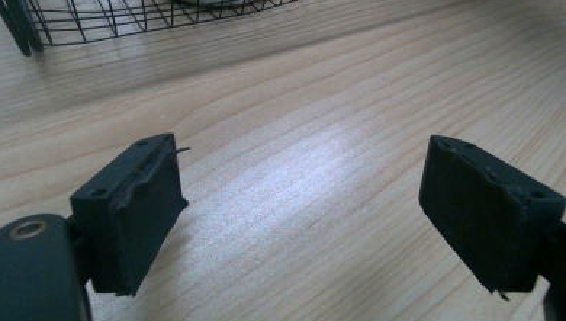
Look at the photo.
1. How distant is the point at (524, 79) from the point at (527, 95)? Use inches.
0.7
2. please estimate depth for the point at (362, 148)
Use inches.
5.9
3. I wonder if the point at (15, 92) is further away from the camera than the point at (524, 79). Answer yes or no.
No.
